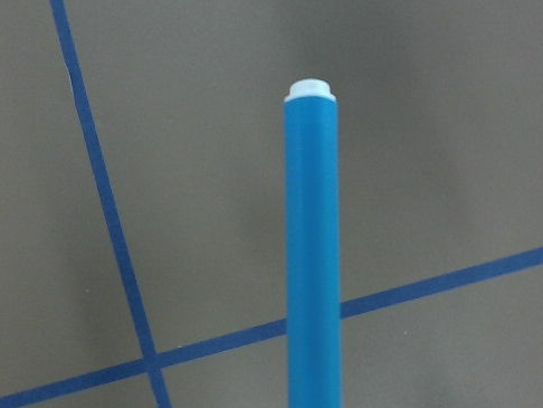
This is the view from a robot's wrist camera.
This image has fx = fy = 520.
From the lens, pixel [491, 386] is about thirty-two centimetres away.
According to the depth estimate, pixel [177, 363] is thirty-five centimetres from the camera.
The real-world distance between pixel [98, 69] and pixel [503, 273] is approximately thirty-one centimetres.
